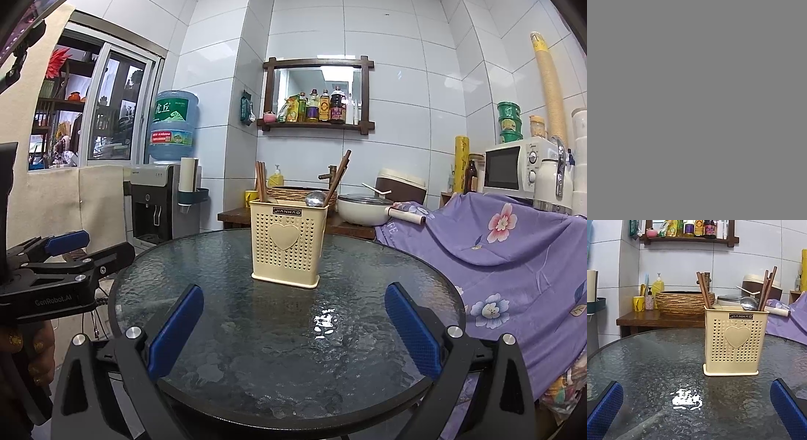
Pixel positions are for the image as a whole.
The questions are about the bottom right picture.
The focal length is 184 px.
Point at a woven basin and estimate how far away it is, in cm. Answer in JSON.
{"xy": [684, 303], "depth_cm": 102.8}
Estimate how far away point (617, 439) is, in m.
0.211
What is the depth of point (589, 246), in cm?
94.7
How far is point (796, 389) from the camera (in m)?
0.353
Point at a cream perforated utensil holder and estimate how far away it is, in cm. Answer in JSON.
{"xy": [734, 343], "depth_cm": 39.9}
